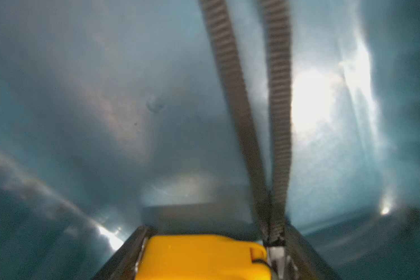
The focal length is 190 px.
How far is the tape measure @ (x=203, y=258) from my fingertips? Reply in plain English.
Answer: Right now, the tape measure @ (x=203, y=258) is 0.7 inches from the gripper tips.
